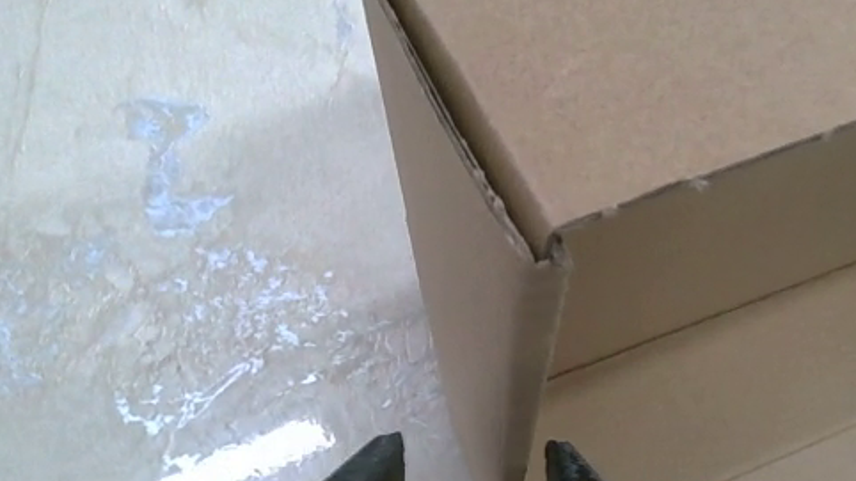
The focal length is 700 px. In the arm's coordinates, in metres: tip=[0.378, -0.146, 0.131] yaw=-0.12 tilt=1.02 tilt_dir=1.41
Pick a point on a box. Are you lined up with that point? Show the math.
Box: pixel (791, 394)
Going straight down, the gripper lands at: (466, 457)
Error right in the picture ≈ 0.128 m
Error up in the picture ≈ 0.024 m
Picture right, in the arm's axes = (cos(yaw), sin(yaw)) = (cos(-0.12), sin(-0.12)) = (0.993, -0.120)
Picture up, in the arm's axes = (-sin(yaw), cos(yaw)) = (0.120, 0.993)
Move = error right × picture right + error up × picture up = 0.128 × (0.993, -0.120) + 0.024 × (0.120, 0.993) = (0.130, 0.008) m
Goal = tip + move = (0.378, -0.146) + (0.130, 0.008) = (0.508, -0.138) m
Distance to move = √(0.130² + 0.008²) = 0.130 m
Lined up (within 0.02 m)? 0.130 ≥ 0.02, so no
